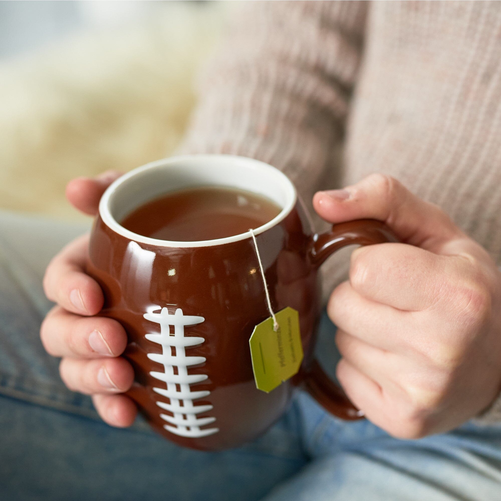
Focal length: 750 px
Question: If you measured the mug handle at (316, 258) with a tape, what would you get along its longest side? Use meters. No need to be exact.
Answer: 0.08 m.

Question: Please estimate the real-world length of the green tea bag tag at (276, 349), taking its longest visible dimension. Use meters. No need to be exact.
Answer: 0.04 m.

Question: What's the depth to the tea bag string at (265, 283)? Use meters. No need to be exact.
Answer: 0.30 m.

